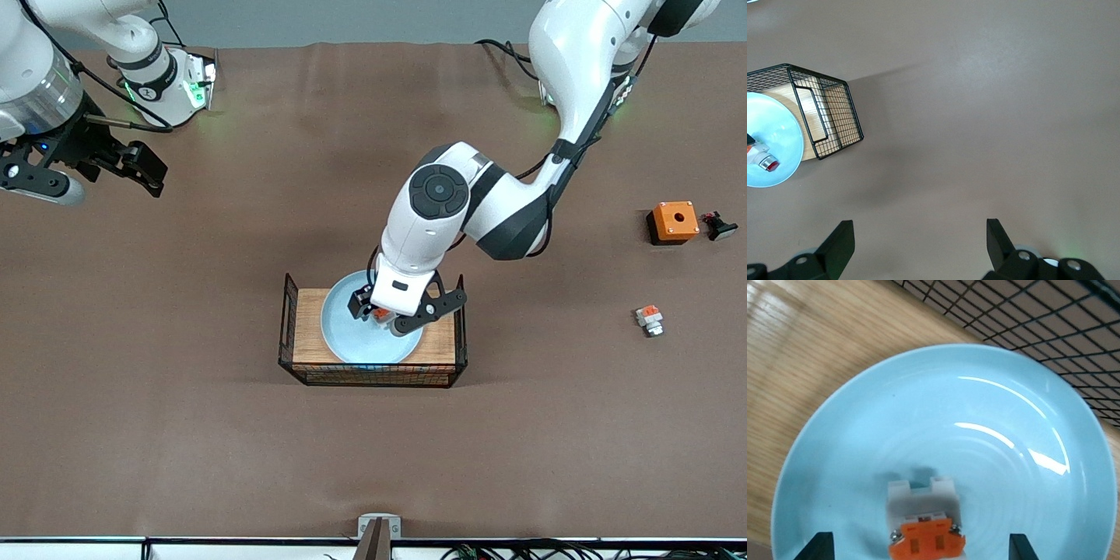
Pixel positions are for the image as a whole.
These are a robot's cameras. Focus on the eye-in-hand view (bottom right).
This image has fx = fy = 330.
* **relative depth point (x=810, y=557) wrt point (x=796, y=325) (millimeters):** -33
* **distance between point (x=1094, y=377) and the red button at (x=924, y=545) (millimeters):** 121
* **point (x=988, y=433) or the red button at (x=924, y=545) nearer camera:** red button at (x=924, y=545)
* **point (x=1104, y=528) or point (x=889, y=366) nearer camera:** point (x=889, y=366)
